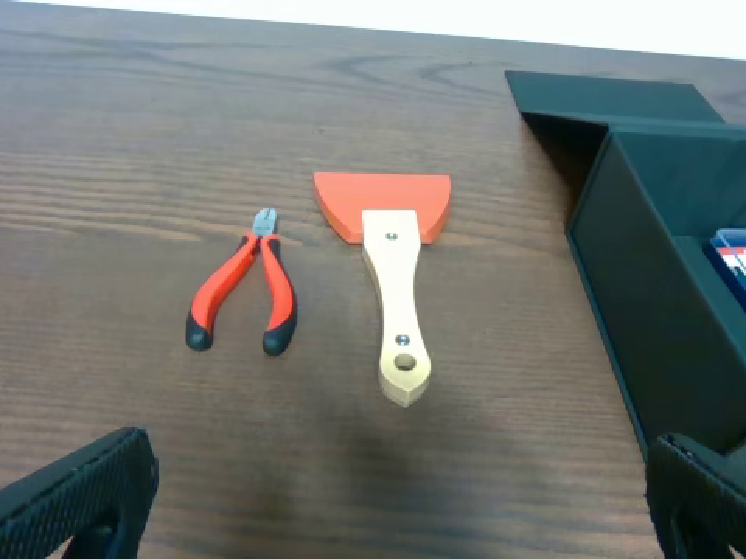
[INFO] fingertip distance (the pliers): 23.1 centimeters.
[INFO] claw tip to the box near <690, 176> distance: 29.6 centimeters.
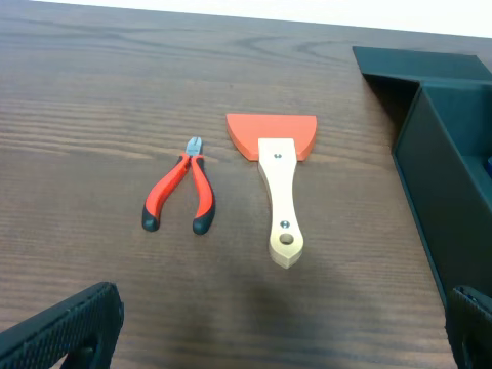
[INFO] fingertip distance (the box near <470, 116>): 29.2 centimeters.
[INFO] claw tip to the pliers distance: 22.8 centimeters.
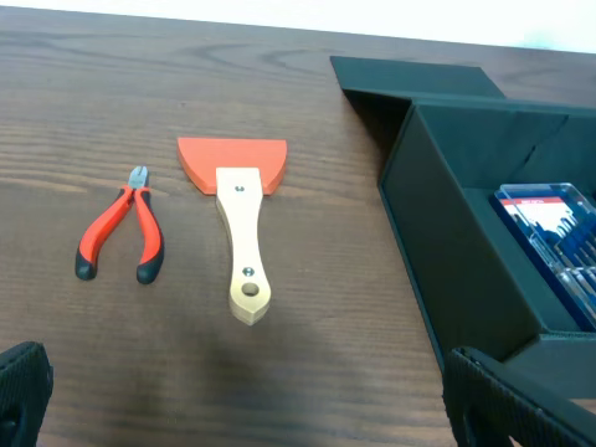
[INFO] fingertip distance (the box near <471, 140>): 29.2 centimeters.
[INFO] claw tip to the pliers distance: 22.8 centimeters.
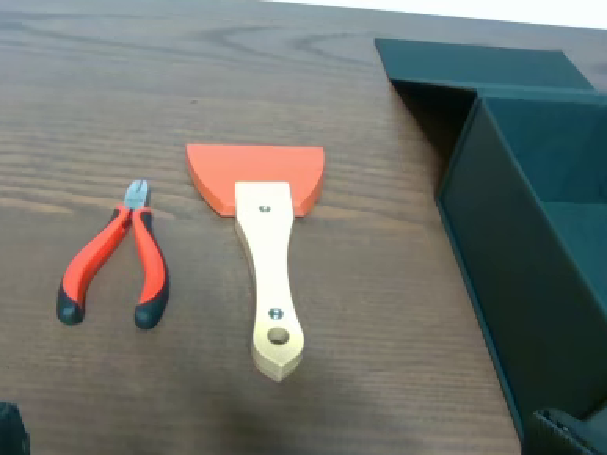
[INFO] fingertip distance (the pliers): 22.8 centimeters.
